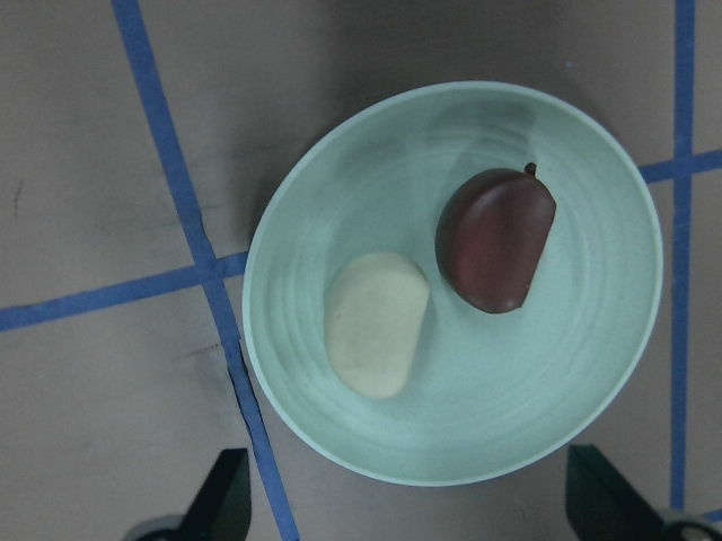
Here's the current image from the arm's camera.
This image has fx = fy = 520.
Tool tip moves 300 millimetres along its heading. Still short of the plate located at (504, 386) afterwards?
No.
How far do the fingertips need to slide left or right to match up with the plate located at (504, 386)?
Roughly 6.4 centimetres right.
